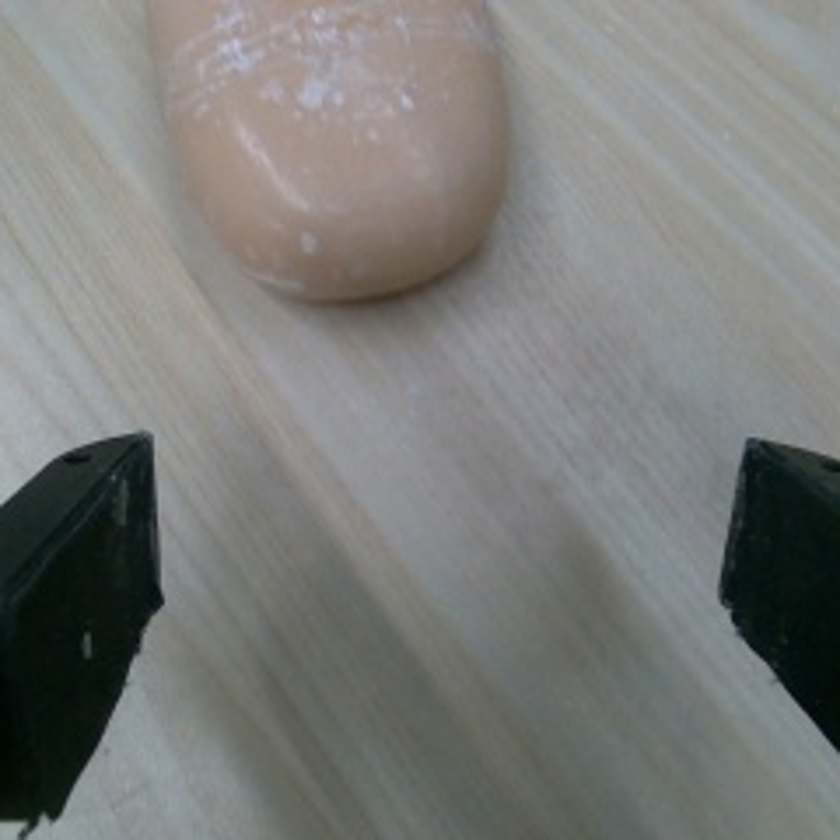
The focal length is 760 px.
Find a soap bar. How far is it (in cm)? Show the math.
Position in the image: (334, 134)
Edge pixels: (176, 152), (505, 152)
Span in the image = 505 - 176 = 329 px
True span ≈ 5.3 cm
Distance from the camera = focal length × true span / span in the image = 760 × 5.3 / 329 = 12.2 cm
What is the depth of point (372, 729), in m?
0.121
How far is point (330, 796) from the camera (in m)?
0.118
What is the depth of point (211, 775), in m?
0.119
